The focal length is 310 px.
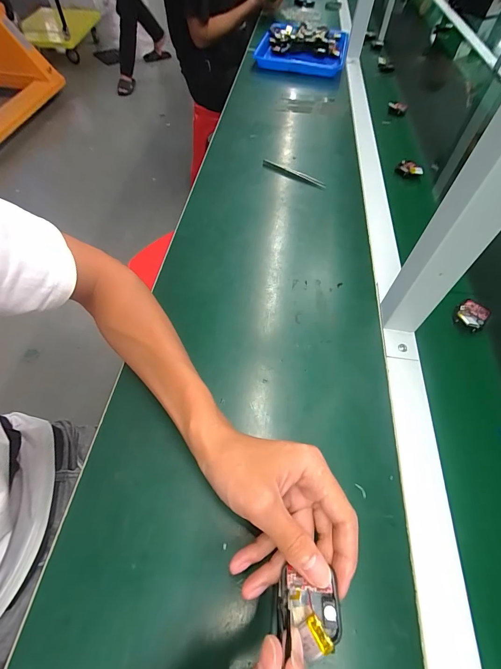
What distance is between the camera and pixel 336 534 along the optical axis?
0.733ft

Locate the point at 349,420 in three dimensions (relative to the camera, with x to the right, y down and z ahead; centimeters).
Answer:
(10.5, 9.2, 33.5)

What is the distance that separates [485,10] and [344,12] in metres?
0.57

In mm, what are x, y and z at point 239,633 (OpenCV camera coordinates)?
(-9, 226, 239)

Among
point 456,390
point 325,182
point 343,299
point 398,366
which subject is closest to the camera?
point 398,366

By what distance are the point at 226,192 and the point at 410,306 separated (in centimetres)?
36.5

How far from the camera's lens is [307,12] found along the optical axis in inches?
45.36

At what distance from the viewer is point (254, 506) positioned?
0.21 m

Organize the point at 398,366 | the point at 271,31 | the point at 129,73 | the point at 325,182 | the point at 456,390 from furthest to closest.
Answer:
the point at 129,73 → the point at 271,31 → the point at 456,390 → the point at 325,182 → the point at 398,366

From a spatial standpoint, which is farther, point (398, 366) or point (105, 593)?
point (398, 366)

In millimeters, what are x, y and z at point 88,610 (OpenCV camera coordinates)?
(-125, 212, 241)

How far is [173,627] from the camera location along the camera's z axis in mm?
240

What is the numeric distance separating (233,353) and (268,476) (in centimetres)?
16.9

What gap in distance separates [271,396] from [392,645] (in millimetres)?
213

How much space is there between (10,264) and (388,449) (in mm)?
368

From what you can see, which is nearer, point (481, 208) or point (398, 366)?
point (481, 208)

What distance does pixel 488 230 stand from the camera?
0.874 feet

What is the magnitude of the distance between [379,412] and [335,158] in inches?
19.26

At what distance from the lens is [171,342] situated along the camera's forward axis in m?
0.31

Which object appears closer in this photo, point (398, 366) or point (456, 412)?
point (398, 366)

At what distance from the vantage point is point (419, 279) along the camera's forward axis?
322 mm

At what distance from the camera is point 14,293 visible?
0.792 ft

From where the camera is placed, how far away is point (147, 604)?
24.6 centimetres
